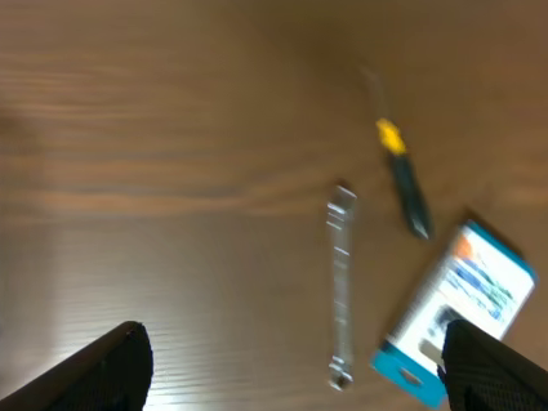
Give the pixel coordinates of a yellow-and-black screwdriver. (402, 183)
Depth reading at the blue-and-white box (inches)? No need to be exact. Just the number. 13
Please tell me the depth of the point at (267, 325) as seen from the camera. (in inches) No need to be exact. Just the number. 13
Need to know the nearer one: the point at (72, 380) or the point at (357, 388). point at (72, 380)
Say how far the silver wrench at (339, 281) is from the point at (217, 282). (in inches) No need to be exact. Just the number. 4
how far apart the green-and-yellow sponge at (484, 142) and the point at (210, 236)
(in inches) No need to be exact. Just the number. No green-and-yellow sponge in this image.
